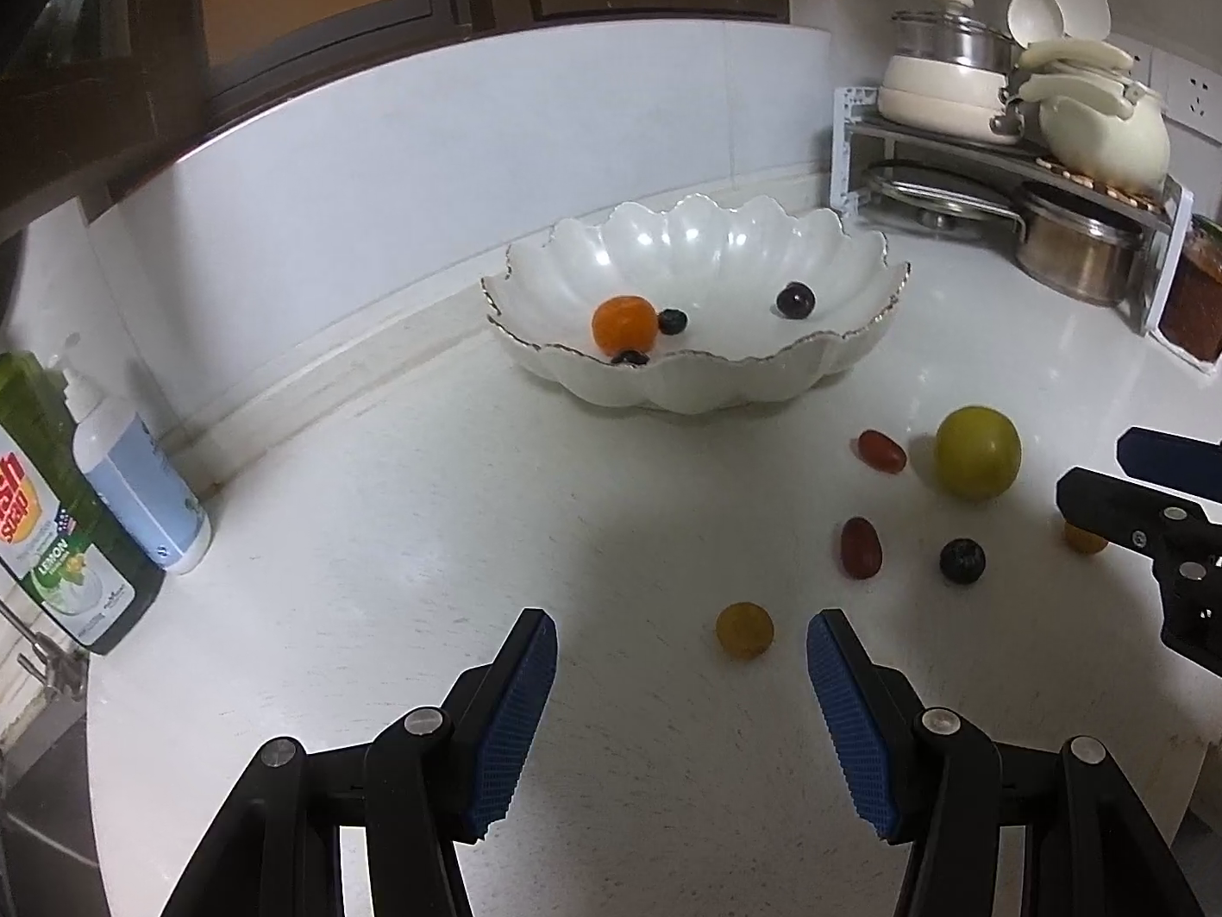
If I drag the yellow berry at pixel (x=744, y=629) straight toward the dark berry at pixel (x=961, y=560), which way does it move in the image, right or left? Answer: Right.
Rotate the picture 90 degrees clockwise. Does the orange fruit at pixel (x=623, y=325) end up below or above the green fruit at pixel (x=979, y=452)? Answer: Above.
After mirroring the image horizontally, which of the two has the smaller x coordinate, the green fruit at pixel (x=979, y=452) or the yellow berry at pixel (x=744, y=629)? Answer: The green fruit.
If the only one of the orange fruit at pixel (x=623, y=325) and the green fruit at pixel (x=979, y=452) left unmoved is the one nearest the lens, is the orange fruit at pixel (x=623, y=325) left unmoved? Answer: No.
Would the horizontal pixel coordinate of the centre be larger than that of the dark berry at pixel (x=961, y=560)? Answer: No.
